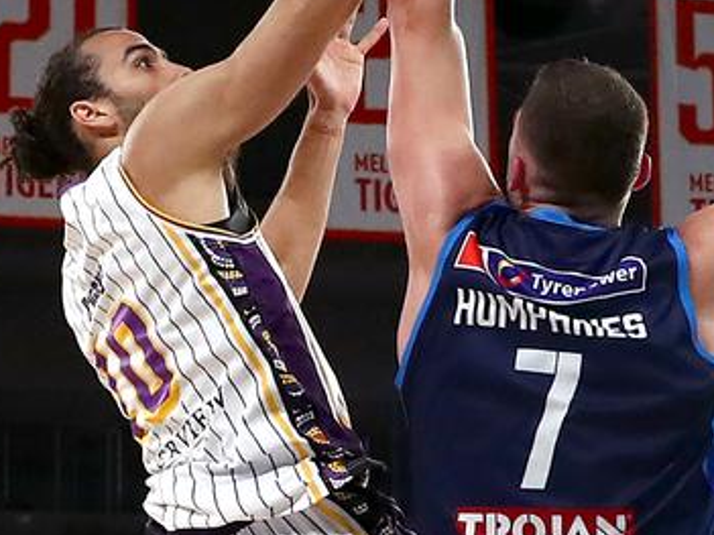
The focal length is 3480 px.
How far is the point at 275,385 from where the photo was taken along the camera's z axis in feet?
22.3

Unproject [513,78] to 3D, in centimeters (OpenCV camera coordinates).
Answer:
(161, -195, 3573)

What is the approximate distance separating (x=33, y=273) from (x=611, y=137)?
35.7 m

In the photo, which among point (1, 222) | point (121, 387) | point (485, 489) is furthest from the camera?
point (1, 222)

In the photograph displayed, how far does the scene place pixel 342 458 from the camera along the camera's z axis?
6804 mm

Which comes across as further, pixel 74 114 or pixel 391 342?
pixel 391 342

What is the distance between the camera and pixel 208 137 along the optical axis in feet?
22.4

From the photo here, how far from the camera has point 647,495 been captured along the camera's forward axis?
19.6 feet

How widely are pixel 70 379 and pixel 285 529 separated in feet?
117

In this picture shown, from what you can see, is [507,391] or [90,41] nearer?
[507,391]

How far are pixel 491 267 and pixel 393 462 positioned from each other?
37.7m

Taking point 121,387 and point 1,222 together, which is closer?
point 121,387

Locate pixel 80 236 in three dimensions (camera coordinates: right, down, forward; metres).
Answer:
(-0.57, -0.06, 7.18)

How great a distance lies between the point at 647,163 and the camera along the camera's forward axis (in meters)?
7.04

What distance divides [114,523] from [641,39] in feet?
40.8

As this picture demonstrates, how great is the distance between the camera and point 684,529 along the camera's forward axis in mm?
6027

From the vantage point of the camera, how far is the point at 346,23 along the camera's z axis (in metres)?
7.13

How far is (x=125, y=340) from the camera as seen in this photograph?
705cm

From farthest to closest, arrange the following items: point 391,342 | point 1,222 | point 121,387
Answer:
1. point 391,342
2. point 1,222
3. point 121,387

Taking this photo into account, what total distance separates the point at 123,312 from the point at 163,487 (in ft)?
1.25

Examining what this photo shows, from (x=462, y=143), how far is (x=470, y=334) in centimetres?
40

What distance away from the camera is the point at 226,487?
21.9 ft

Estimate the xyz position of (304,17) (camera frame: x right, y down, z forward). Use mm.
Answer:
(-103, -489, 6793)
